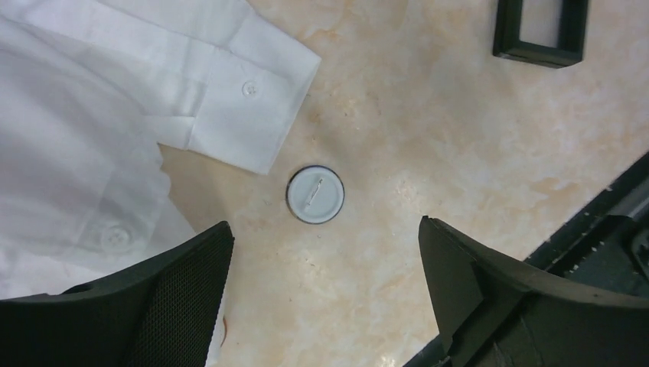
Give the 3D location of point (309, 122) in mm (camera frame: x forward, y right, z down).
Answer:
(243, -15, -45)

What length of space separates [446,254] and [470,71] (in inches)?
8.03

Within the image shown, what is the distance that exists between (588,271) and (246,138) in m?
0.330

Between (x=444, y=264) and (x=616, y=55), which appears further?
(x=616, y=55)

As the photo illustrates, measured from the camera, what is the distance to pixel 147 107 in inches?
8.39

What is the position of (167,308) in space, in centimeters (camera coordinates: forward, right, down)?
(8.6, -4.2, 3.3)

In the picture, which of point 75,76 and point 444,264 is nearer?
point 444,264

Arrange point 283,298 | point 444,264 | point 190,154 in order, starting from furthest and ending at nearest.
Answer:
point 283,298, point 190,154, point 444,264

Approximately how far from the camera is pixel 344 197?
0.830 feet

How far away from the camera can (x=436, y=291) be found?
12.9cm

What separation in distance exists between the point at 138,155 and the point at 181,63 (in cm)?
7.9

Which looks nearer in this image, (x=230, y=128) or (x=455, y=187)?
(x=230, y=128)

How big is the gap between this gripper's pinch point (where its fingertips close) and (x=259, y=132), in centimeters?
10.6

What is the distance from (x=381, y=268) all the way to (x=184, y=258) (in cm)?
19.2

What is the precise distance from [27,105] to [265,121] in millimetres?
123

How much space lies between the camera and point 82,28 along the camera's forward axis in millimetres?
196

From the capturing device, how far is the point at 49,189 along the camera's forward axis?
14.2cm

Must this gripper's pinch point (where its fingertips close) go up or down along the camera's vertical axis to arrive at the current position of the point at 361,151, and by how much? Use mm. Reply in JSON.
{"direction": "up", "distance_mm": 44}

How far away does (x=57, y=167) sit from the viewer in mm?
149

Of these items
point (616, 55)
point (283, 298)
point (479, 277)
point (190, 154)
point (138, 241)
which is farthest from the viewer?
point (616, 55)

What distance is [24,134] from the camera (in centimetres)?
14.9

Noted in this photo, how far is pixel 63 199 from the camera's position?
0.467 ft

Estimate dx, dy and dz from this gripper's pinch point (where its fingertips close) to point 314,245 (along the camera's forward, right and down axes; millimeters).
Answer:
(101, -12, 27)

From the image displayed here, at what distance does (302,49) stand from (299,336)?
0.213 meters

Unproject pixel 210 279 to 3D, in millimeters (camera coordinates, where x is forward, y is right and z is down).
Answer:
(117, -42, 34)

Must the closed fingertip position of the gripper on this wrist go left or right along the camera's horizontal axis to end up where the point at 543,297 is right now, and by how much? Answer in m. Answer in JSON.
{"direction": "right", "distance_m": 0.043}

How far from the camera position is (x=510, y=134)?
281mm
